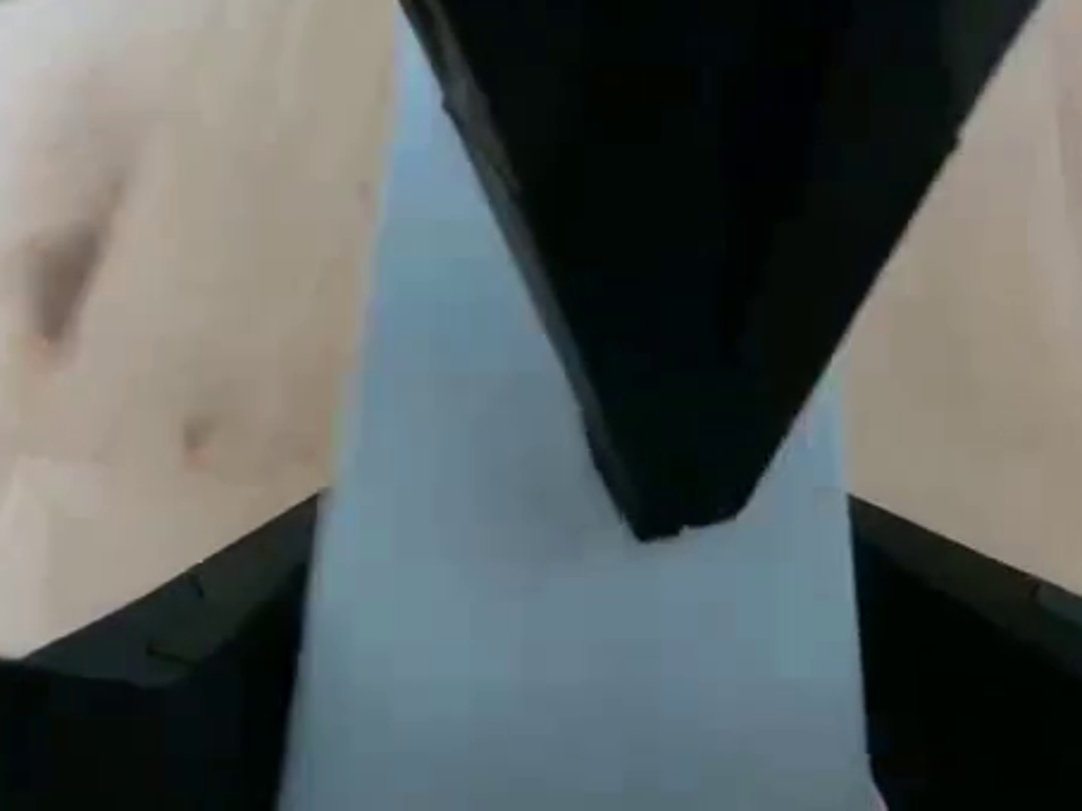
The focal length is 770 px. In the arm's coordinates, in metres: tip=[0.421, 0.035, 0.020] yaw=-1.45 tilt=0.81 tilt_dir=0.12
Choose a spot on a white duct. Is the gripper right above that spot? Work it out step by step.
White duct: pixel (556, 669)
Where the gripper would land: (585, 522)
Error right in the image: about -0.006 m
Error up in the image: about -0.023 m
Image right, in the arm's axes = (cos(yaw), sin(yaw)) = (cos(-1.45), sin(-1.45)) = (0.121, -0.993)
Image up, in the arm's axes = (-sin(yaw), cos(yaw)) = (0.993, 0.121)
Move = error right * image right + error up * image up = -0.006 * (0.121, -0.993) + (-0.023) * (0.993, 0.121) = (-0.024, 0.003) m
New position = tip + move = (0.421, 0.035) + (-0.024, 0.003) = (0.397, 0.038) m
Length of the move = sqrt((-0.024)^2 + 0.003^2) = 0.024 m
Lined up (within 0.02 m)? 0.024 >= 0.02, so no
